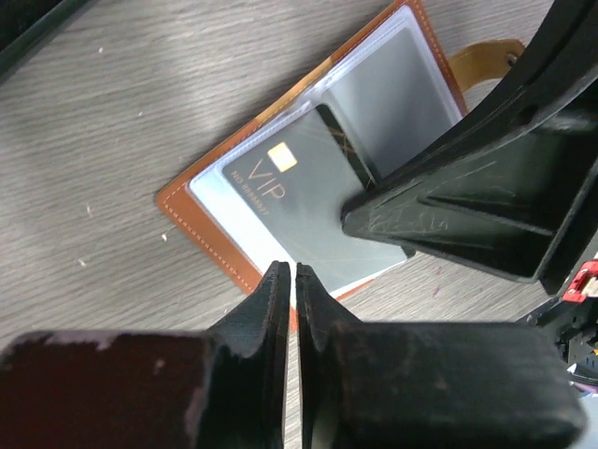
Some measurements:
Distance from the fingertips to the grey credit card @ [295, 180]: 1.8 inches.
Distance from the fingertips to the card holder @ [389, 81]: 4.2 inches.
